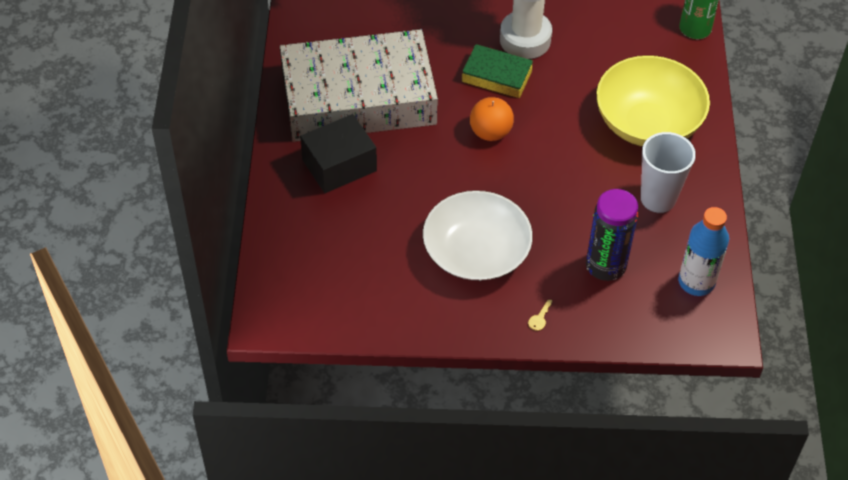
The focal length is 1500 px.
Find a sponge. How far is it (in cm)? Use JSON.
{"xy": [497, 71], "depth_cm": 237.3}
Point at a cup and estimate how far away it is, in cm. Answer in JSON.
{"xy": [664, 170], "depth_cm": 224.9}
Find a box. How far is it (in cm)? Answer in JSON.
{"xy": [338, 153], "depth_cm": 223.1}
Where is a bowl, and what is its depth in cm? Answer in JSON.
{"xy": [477, 235], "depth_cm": 221.3}
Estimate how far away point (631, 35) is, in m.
2.458
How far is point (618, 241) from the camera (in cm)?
208.8
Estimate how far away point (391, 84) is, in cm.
230.7
